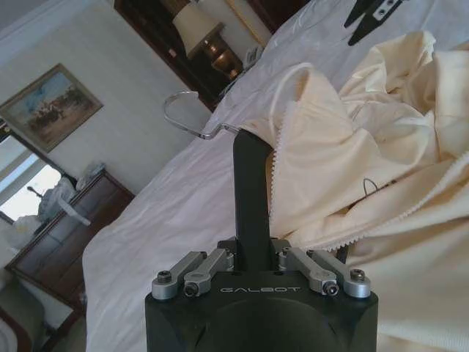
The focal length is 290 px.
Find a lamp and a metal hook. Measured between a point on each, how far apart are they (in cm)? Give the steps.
Lamp: pixel (199, 31), depth: about 241.9 cm
Metal hook: pixel (223, 126), depth: about 122.1 cm
Offset in the image plane: about 105.8 cm
Depth offset = 241.9 - 122.1 = 119.8 cm
Total distance = sqrt(offset in the image plane^2 + depth offset^2) = sqrt(105.8^2 + 119.8^2) = 159.8 cm
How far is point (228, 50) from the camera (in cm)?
264.2
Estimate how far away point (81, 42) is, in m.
3.292
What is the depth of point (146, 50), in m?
3.632
